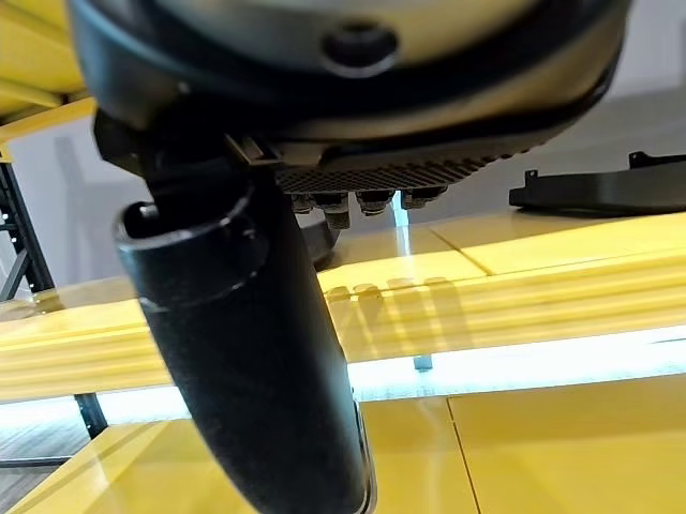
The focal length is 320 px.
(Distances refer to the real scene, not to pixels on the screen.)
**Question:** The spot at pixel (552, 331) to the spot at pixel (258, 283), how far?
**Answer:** That's roughly 194 millimetres.

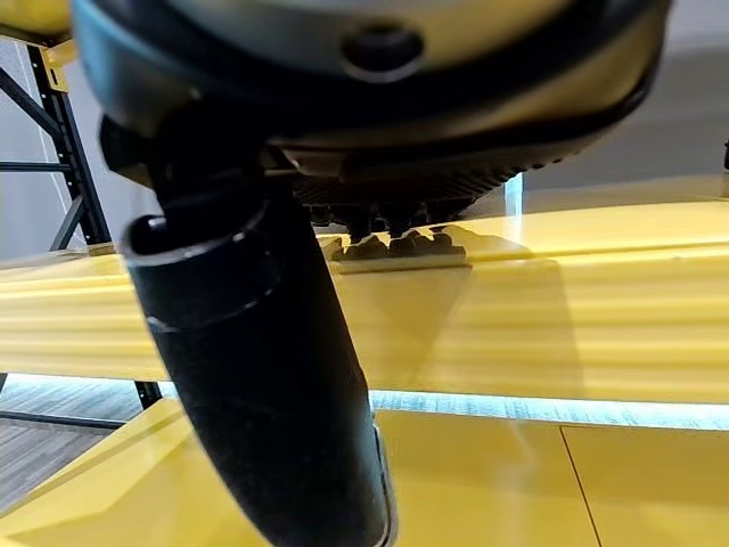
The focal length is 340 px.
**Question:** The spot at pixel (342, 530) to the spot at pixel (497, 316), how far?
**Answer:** That's roughly 68 millimetres.

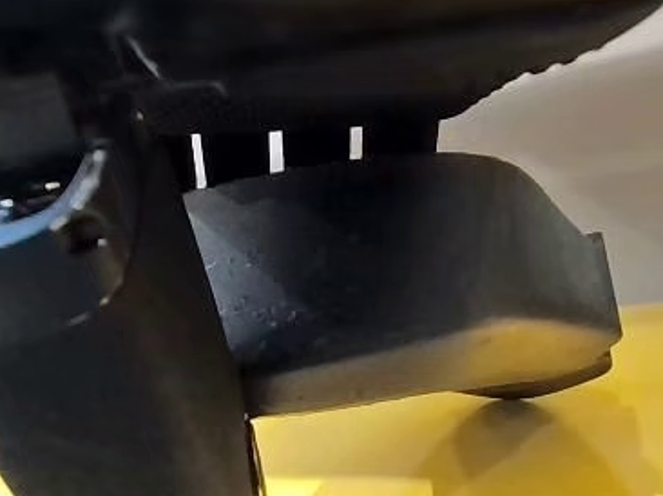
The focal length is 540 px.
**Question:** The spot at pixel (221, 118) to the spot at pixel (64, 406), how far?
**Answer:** That's roughly 40 millimetres.

